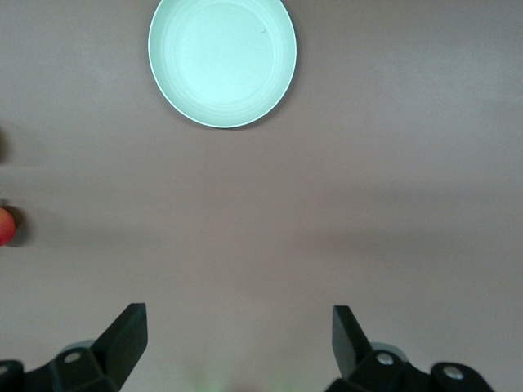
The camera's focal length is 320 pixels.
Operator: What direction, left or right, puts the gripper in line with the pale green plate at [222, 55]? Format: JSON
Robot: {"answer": "left"}
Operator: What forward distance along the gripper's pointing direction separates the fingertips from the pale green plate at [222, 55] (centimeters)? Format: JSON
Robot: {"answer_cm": 37.0}
